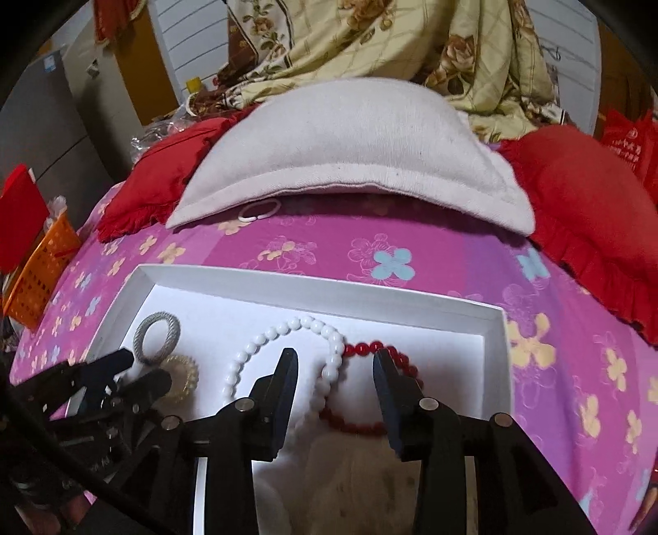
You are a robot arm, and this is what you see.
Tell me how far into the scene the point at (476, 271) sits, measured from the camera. 18.4 centimeters.
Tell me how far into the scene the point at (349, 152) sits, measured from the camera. 19.7 centimeters.
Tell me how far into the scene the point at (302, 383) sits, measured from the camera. 15.4 centimeters.
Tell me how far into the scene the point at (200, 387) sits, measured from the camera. 16.1 centimeters.
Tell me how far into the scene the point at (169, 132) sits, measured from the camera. 61.4 centimeters.
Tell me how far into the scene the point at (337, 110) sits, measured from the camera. 20.4 centimeters.
